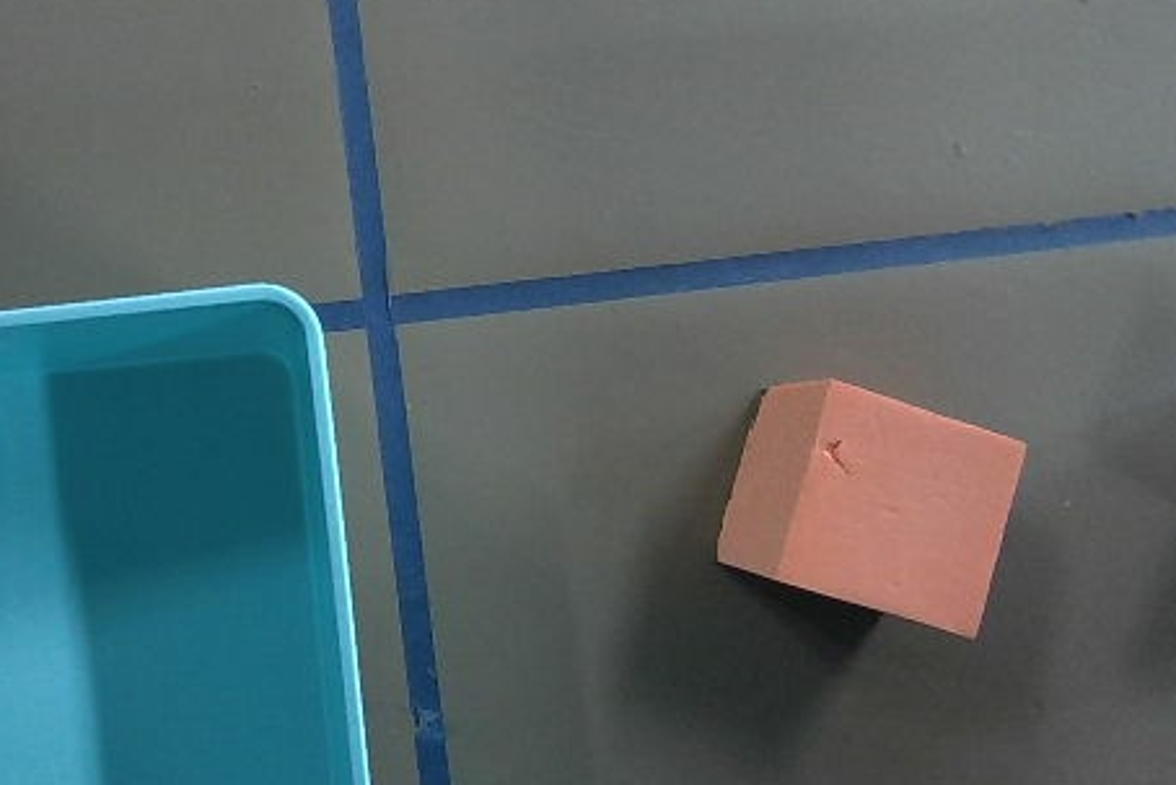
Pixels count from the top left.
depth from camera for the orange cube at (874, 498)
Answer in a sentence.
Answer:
From the lens, the orange cube at (874, 498) is about 13.8 in away.
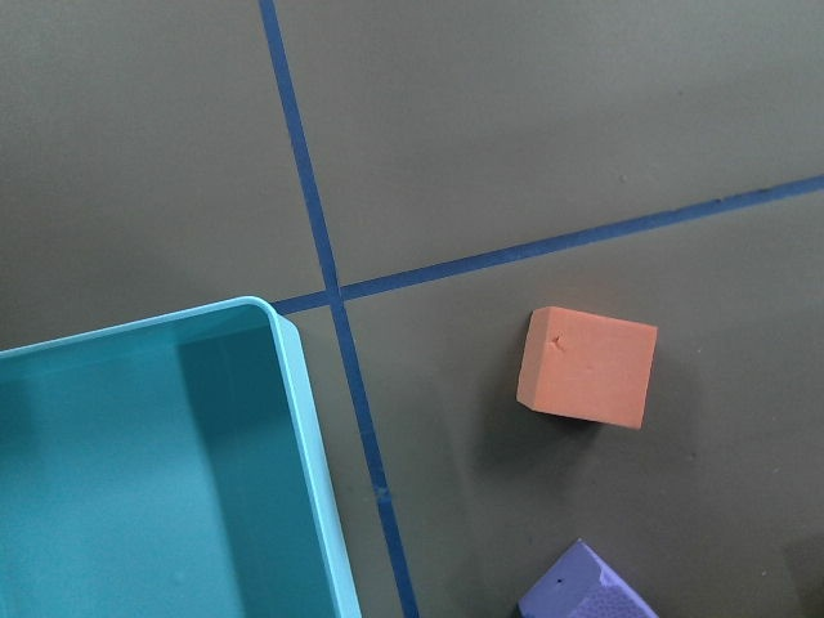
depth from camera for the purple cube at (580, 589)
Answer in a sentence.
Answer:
From the lens, the purple cube at (580, 589) is about 13.9 in away.
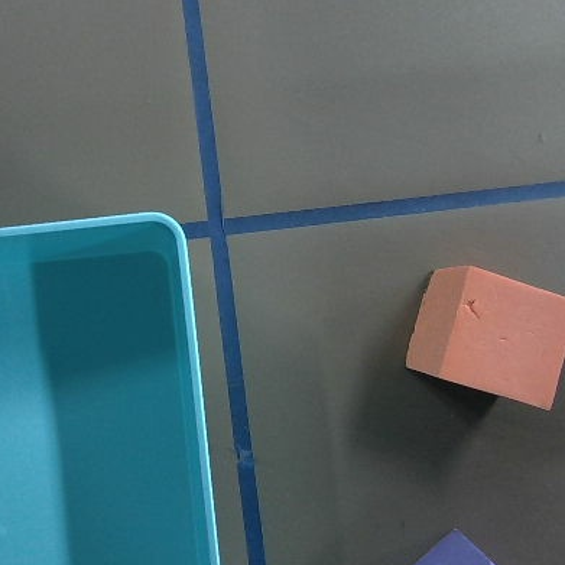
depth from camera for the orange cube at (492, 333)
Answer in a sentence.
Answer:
From the lens, the orange cube at (492, 333) is about 13.8 in away.
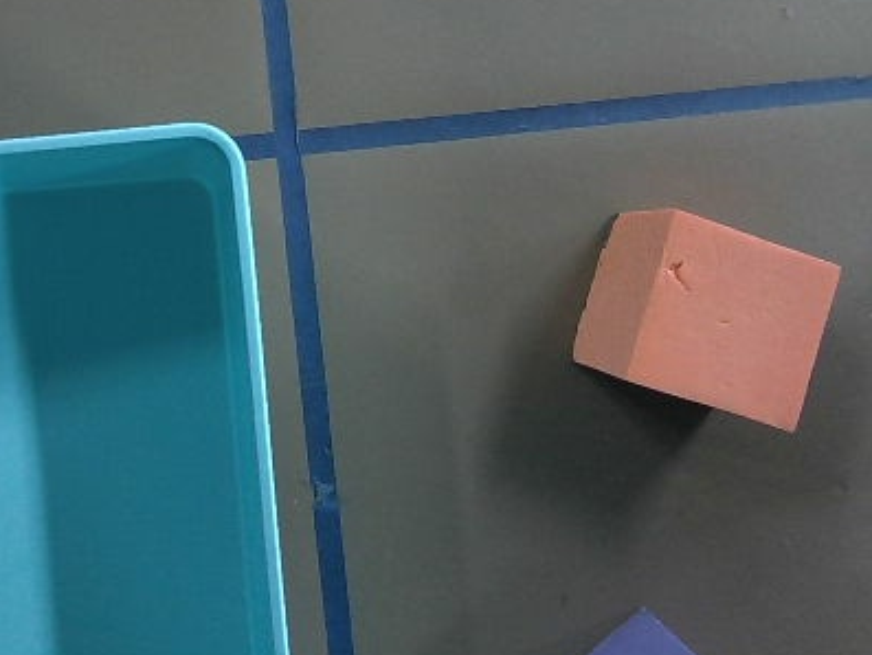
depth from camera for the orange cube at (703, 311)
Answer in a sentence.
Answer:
From the lens, the orange cube at (703, 311) is about 13.8 in away.
